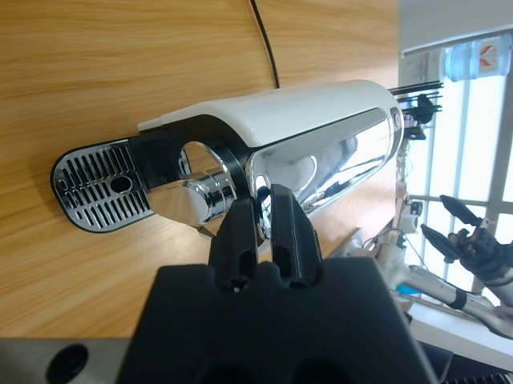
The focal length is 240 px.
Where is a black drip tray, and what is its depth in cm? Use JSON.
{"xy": [97, 180], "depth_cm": 22.3}
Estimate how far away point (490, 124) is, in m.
1.765
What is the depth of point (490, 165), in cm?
188.0
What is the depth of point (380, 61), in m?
0.653
